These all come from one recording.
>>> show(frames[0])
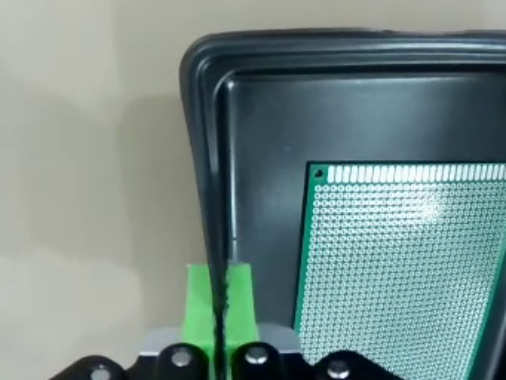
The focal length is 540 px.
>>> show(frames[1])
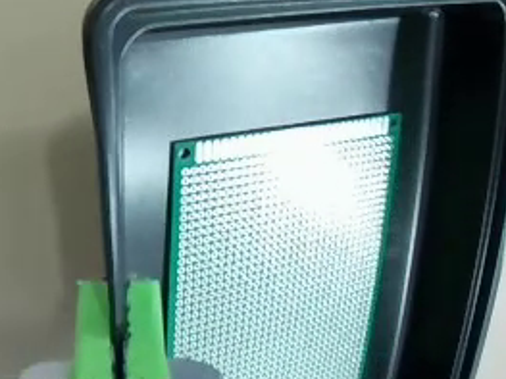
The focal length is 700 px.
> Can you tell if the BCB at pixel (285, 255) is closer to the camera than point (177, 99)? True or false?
False.
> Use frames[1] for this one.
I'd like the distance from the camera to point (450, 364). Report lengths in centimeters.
~21.1 centimetres.
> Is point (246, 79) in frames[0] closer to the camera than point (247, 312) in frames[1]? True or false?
True.
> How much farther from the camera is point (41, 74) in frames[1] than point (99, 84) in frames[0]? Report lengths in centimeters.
4.1 centimetres.
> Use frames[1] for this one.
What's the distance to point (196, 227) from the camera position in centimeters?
~16.8 centimetres.
